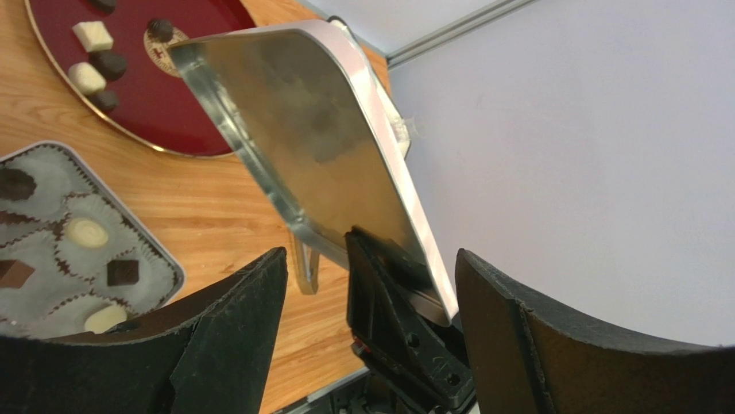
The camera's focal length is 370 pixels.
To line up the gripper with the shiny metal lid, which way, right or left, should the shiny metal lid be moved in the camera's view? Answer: Right
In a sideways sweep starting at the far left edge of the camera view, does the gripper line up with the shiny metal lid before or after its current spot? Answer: Before
